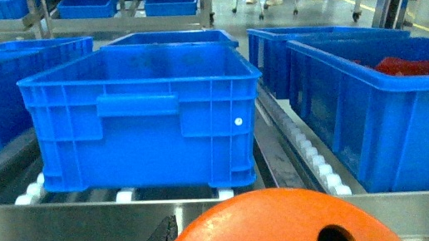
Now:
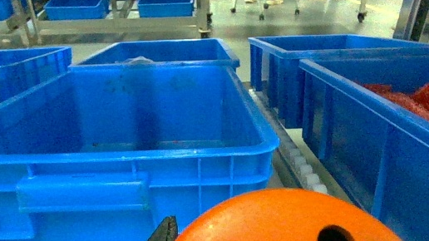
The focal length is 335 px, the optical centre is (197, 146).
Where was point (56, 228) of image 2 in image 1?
[117, 132]
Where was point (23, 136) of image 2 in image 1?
hidden
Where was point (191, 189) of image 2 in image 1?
[205, 104]
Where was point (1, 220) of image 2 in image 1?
[81, 127]
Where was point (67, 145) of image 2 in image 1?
hidden
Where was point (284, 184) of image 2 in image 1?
[274, 137]
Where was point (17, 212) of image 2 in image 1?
[93, 119]
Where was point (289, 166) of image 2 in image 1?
[278, 125]
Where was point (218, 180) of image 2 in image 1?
[222, 97]
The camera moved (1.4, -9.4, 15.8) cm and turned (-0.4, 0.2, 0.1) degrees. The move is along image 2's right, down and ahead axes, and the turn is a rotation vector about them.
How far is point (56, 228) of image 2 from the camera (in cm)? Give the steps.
Match in image 1: (117, 132)
Lens distortion: small
With the camera's turn undone = (117, 132) rotated by (0.4, -0.2, -0.1) degrees = (116, 130)
Disparity in y = 130 - 228 = -98 px
Pixels from centre = 130 - 146 = -16 px
Depth = (focal length * move down - pixels from centre * move ahead) / disparity = (335 * (-9.4) - (-16) * 15.8) / (-98) = (-3149 - (-252.8)) / (-98) = -2896.2 / (-98) = 29.6 cm
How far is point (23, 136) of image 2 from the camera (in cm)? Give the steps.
Match in image 1: hidden, so can't triangulate
Depth: about 46.2 cm
